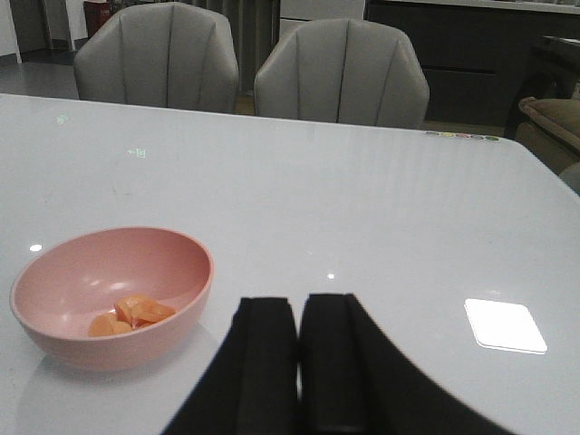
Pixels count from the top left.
1. Estimate the true distance between the spot at (177, 143) and the spot at (283, 136). Roughly is fine.
0.19 m.
2. Could you tell me how far apart the spot at (133, 206) and the spot at (536, 119) really are? Roughly is fine.
1.34 m.
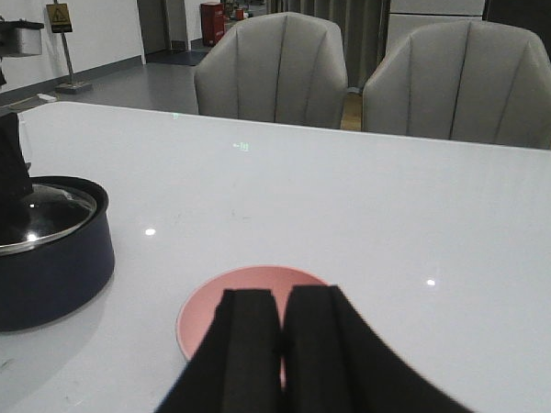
3. Estimate the true distance between the spot at (11, 370) and the spot at (52, 298). Roughly is fine.
0.07 m.
4. Could you tell me how far apart the spot at (407, 382) and the spot at (506, 187) really are? Roughly is fine.
0.69 m.
